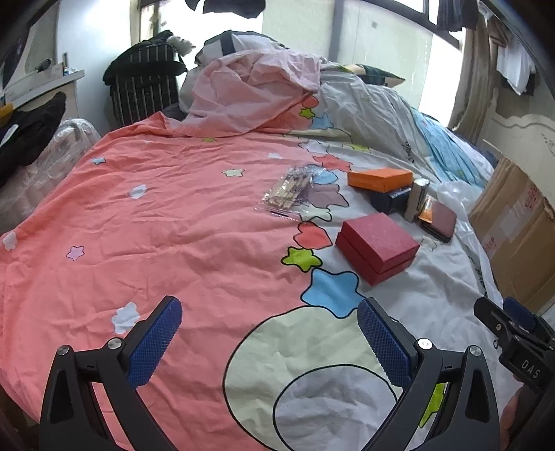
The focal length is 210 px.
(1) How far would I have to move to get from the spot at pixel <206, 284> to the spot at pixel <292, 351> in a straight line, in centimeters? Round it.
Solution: Approximately 10 cm.
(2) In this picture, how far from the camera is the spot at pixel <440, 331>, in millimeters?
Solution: The spot at pixel <440, 331> sits about 159 mm away.
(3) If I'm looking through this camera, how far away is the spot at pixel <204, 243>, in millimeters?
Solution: Close to 217 mm.
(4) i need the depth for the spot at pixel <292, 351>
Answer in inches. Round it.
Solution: Its depth is about 6 in.
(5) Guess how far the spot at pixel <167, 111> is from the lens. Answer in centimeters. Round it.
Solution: 54 cm, roughly.
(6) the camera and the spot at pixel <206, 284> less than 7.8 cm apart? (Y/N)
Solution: N
